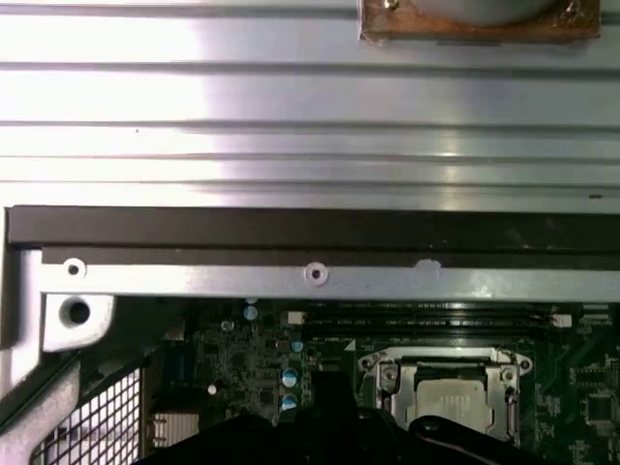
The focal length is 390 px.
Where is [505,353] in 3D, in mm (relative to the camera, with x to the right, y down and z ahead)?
(115, 68, 223)

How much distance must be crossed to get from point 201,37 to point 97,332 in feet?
0.770

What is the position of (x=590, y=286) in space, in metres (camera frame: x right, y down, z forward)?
(0.059, 0.010, 0.079)

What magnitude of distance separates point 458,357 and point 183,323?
0.157m

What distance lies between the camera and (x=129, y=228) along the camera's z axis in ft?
0.255

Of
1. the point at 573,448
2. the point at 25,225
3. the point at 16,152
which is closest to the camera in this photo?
the point at 25,225

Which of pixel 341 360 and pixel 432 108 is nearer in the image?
pixel 341 360

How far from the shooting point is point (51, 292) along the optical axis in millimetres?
79

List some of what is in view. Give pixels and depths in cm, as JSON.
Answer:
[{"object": "cpu", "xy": [454, 399], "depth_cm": 21.6}]

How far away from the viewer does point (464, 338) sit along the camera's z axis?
0.224m

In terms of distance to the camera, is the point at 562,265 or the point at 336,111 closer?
the point at 562,265

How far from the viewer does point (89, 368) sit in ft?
0.333

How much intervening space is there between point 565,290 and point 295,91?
216 mm

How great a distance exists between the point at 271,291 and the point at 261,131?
0.646ft

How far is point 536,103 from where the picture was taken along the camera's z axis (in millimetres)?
258

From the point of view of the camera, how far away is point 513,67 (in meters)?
0.257

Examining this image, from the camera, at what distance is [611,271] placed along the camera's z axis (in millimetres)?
79

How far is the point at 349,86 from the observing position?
25.7cm
